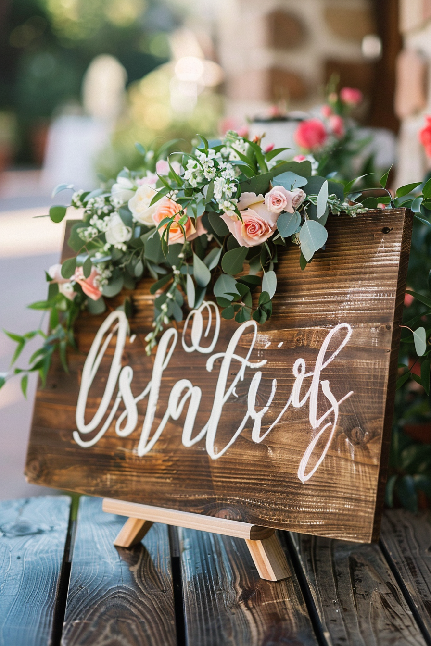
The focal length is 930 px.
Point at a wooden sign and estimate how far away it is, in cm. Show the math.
Position in the image: (243, 397)
Edges: (26, 472), (398, 340)
Size in the image = sqrt((398 - 26)^2 + (472 - 340)^2) = 395 px
Physical size ≈ 50.4 cm
Distance from the camera = focal length * physical size / size in the image = 930 * 50.4 / 395 = 118.7 cm
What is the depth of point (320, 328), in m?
1.149
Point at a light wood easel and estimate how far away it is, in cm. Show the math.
Position in the image: (250, 533)
Edges: (103, 507), (285, 555)
Size in the image = sqrt((285 - 103)^2 + (555 - 507)^2) = 188 px
Physical size ≈ 24.5 cm
Distance from the camera = focal length * physical size / size in the image = 930 * 24.5 / 188 = 121.2 cm
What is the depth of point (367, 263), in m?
1.122
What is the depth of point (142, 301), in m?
1.288
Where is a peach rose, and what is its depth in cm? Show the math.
Position in the image: (251, 221)
Edges: (248, 246), (254, 193)
Size in the image = sqrt((254 - 248)^2 + (246 - 193)^2) = 53 px
Physical size ≈ 6.6 cm
Distance from the camera = focal length * physical size / size in the image = 930 * 6.6 / 53 = 115.8 cm
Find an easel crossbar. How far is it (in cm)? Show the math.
Position in the image: (186, 520)
Edges: (103, 504), (272, 534)
Size in the image = sqrt((272 - 103)^2 + (534 - 504)^2) = 172 px
Physical size ≈ 22.4 cm
Distance from the camera = focal length * physical size / size in the image = 930 * 22.4 / 172 = 121.1 cm
